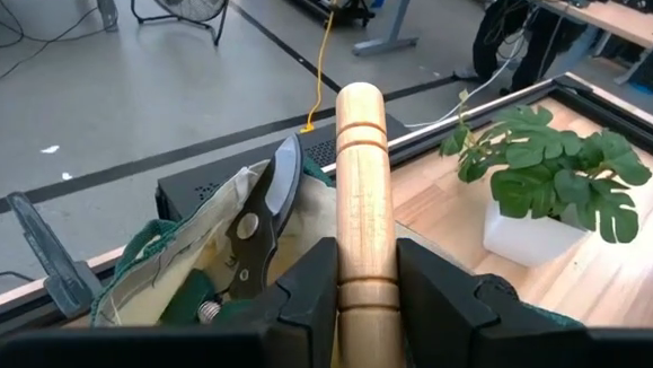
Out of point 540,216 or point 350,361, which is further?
point 540,216

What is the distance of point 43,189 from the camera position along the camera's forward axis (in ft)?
4.373

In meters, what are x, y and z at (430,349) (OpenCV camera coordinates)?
(0.022, 0.035, 0.076)

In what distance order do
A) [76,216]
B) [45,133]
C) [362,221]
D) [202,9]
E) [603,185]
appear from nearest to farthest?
[362,221], [603,185], [76,216], [45,133], [202,9]

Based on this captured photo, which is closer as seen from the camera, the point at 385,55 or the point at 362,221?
the point at 362,221

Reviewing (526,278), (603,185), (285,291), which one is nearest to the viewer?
(285,291)

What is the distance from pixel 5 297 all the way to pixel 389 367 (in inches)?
9.94

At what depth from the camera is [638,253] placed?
1.282 feet

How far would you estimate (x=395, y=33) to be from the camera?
9.626 ft

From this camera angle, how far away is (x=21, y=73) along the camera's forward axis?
1.765 m

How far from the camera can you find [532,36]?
2082 millimetres

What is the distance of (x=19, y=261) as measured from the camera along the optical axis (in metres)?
1.134

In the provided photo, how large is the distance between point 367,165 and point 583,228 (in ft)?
0.877

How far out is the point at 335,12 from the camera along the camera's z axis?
2.946 m

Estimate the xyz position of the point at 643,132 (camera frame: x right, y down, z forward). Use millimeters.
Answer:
(531, -86, 596)

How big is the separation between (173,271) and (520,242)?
0.290m

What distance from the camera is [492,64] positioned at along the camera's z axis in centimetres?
259.0

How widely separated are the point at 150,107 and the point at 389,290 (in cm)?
196.2

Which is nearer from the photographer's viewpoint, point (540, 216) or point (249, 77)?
point (540, 216)

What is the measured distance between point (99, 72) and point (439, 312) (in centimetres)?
228.0

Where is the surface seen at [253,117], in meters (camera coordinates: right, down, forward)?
(-0.383, -0.345, 1.936)

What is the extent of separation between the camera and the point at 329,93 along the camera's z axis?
7.545 feet

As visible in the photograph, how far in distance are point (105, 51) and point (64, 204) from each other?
116.7 centimetres
